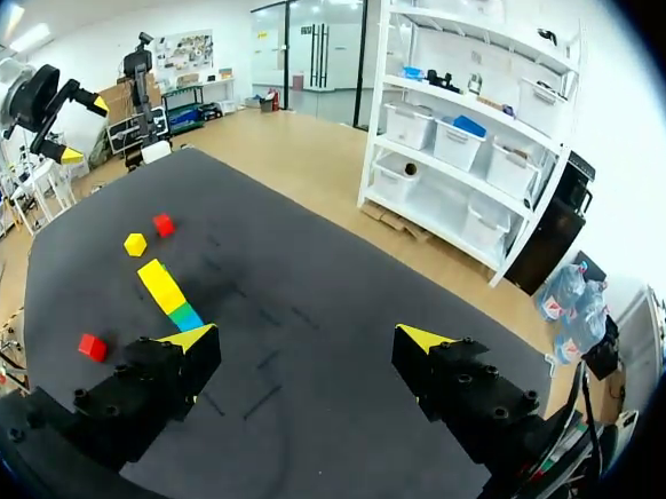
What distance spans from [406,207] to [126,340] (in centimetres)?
151.3

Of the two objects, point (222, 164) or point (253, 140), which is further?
point (253, 140)

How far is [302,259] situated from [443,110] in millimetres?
1513

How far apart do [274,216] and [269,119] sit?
3279 mm

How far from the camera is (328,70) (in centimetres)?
266.4

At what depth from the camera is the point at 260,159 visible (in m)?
2.13

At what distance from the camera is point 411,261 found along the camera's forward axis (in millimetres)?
1363

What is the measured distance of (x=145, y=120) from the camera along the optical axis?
1379 mm

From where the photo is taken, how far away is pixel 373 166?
57.53 inches

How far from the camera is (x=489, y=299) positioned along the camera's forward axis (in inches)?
46.46

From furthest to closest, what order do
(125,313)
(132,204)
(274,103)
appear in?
(274,103) > (132,204) > (125,313)

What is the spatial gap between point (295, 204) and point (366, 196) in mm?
1216

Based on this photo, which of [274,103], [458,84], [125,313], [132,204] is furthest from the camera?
[274,103]

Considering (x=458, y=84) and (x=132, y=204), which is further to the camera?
(x=458, y=84)

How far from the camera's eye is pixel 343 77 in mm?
2629

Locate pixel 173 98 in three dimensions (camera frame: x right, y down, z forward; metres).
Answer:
(-2.181, -2.105, 2.332)

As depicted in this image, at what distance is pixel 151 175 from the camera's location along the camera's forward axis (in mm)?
544

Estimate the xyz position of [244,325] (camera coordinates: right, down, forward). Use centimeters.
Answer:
(-11.3, 9.9, 28.7)

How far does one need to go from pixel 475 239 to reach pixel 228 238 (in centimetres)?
135.4

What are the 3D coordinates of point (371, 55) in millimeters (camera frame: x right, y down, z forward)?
(524, -2372, 2245)

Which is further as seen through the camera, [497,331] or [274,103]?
[274,103]

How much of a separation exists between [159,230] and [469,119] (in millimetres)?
1570

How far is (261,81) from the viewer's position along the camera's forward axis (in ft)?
10.42
